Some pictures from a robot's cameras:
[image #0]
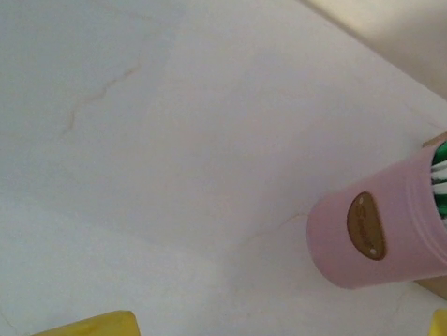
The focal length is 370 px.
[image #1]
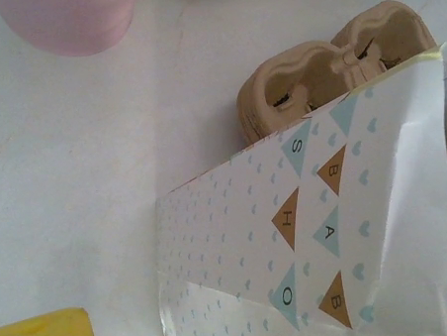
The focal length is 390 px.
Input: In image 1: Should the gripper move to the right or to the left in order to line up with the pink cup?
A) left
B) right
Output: A)
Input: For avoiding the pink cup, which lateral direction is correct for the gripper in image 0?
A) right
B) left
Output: B)
